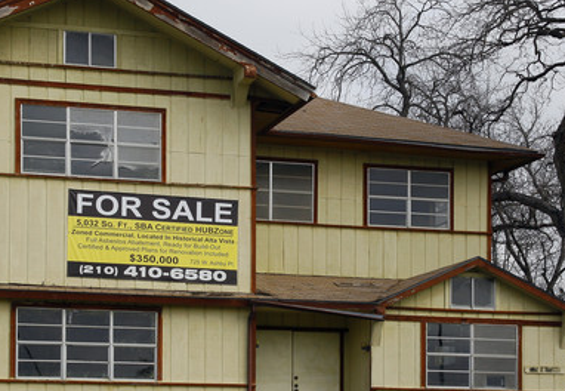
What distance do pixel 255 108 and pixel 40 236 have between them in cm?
458

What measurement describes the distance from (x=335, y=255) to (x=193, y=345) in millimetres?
4864

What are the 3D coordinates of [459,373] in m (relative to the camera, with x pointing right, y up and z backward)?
(3.34, -3.38, -23.42)

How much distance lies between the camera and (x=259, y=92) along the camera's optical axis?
22507mm

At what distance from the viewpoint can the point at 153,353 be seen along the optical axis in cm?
2154

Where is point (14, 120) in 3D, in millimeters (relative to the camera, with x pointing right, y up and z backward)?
(-4640, 1292, -21187)

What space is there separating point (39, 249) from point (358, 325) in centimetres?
660

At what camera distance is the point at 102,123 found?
21677 millimetres

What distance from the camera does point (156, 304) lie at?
70.6 feet

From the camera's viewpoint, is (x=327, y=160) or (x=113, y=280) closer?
(x=113, y=280)

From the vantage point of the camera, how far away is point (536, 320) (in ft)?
78.6

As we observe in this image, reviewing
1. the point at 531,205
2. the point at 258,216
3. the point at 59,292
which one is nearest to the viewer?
the point at 59,292

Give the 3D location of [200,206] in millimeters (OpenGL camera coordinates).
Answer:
(-1465, -198, -21962)

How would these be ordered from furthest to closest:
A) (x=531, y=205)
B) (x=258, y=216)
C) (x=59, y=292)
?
(x=531, y=205), (x=258, y=216), (x=59, y=292)

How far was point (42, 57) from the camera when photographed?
848 inches

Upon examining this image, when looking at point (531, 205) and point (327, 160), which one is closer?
point (327, 160)

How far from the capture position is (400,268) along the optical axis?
2586cm

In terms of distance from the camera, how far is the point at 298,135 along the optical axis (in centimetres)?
2491

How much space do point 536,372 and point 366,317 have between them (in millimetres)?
3766

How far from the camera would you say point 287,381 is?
2435 centimetres

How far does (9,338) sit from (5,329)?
0.56ft

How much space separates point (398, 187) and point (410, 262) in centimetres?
164

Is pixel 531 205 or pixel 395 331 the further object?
pixel 531 205
